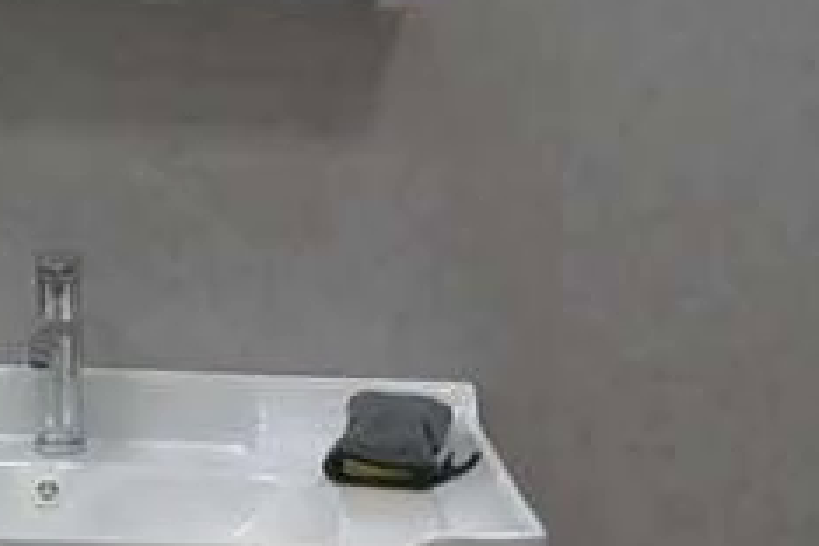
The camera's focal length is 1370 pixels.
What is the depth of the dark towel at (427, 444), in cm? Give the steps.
True span ≈ 12.2 cm
Edges: (343, 435), (479, 450)
Span in pixels = √((479 - 343)² + (450 - 435)²) = 137 px
Distance = focal length × true span / span in pixels = 1370 × 12.2 / 137 = 122.0 cm
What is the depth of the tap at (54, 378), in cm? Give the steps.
True span ≈ 19.2 cm
Edges: (51, 253), (57, 452)
Span in pixels = √((57 - 51)² + (452 - 253)²) = 199 px
Distance = focal length × true span / span in pixels = 1370 × 19.2 / 199 = 132.2 cm
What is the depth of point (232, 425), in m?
1.35
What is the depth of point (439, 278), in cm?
136.1
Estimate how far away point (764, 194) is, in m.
1.35
